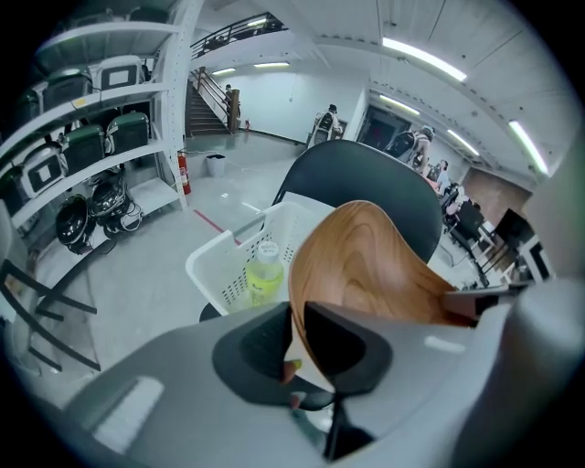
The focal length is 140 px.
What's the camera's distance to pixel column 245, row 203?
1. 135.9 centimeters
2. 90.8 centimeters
1. 135.9 centimeters
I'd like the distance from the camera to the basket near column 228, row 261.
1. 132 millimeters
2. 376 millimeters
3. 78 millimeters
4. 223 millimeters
4. 223 millimeters
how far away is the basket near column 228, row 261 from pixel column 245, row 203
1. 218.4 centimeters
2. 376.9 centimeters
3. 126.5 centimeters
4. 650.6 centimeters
3. 126.5 centimeters
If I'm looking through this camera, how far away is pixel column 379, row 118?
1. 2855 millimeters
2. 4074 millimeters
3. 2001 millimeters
2. 4074 millimeters
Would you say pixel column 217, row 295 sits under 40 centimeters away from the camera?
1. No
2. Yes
2. Yes
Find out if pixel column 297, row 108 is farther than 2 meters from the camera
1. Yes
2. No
1. Yes
